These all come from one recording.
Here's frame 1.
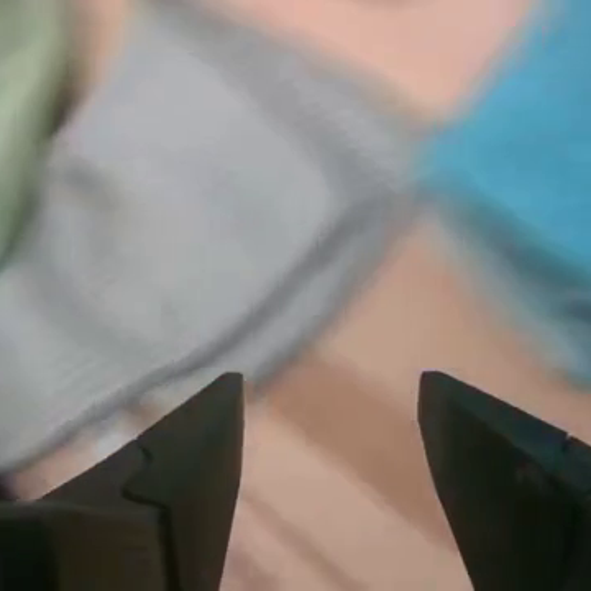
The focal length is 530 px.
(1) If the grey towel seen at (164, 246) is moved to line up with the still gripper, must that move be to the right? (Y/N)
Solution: Y.
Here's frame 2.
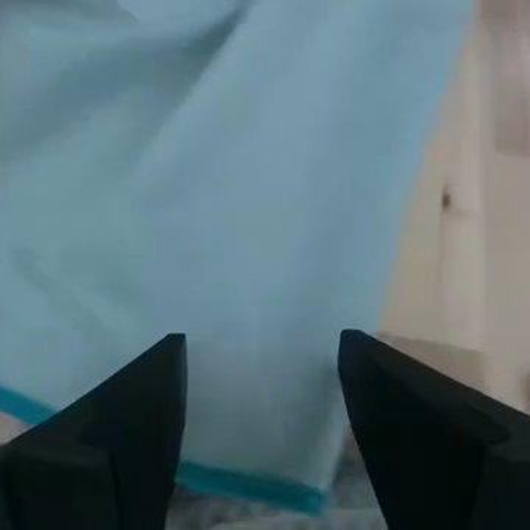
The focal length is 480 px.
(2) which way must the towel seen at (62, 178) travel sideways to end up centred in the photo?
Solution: Right.
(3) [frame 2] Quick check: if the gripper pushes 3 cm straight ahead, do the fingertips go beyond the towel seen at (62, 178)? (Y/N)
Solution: N.
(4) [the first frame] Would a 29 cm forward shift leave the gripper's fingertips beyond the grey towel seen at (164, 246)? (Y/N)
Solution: Y.
